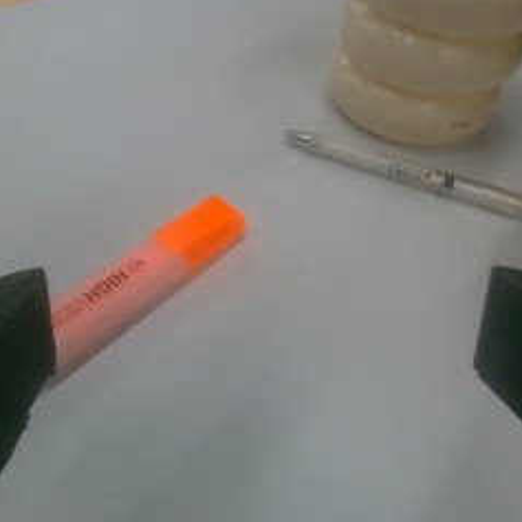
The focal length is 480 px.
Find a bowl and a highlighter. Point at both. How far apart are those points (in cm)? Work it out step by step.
Bowl: pixel (421, 69), depth ≈ 24.4 cm
Highlighter: pixel (148, 276), depth ≈ 20.2 cm
Gap in the image plane ≈ 17.0 cm
Depth gap = 24.4 - 20.2 = 4.2 cm
Total distance = sqrt(gap in the image plane^2 + depth gap^2) = sqrt(17.0^2 + 4.2^2) = 17.5 cm
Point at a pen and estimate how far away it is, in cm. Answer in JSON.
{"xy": [421, 177], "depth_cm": 25.7}
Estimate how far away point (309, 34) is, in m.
0.364
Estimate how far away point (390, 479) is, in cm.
16.8
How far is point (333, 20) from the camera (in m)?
0.381
